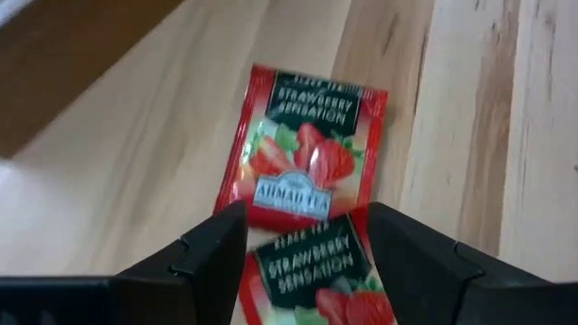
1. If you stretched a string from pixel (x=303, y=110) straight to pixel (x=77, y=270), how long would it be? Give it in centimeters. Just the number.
12.0
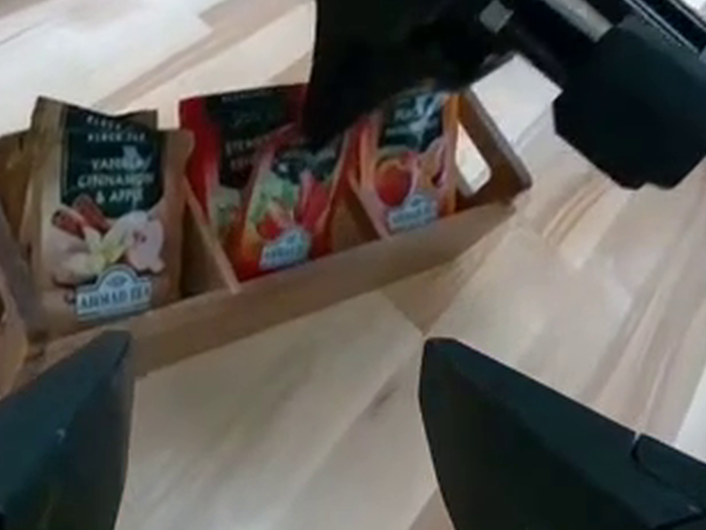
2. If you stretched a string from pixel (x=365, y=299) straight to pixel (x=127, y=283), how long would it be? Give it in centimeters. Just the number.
13.6
